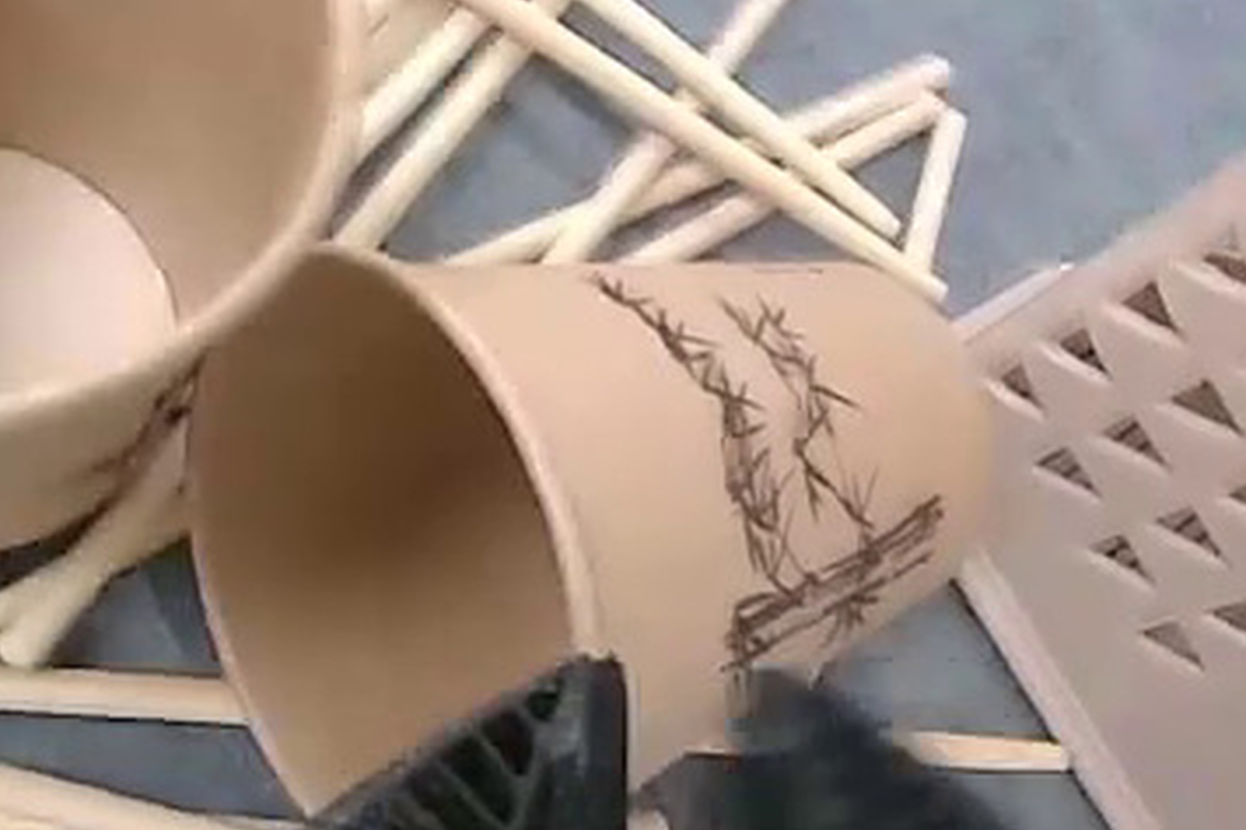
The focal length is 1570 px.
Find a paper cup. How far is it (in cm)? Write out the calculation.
Location: (470, 474)
Edges: (197, 530), (978, 530)
Size in pixels = 978 - 197 = 781 px
Actual size ≈ 10.9 cm
Distance = focal length * actual size / size in pixels = 1570 * 10.9 / 781 = 21.9 cm
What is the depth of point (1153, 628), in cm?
25.3
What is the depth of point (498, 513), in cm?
23.8
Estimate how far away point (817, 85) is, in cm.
29.8
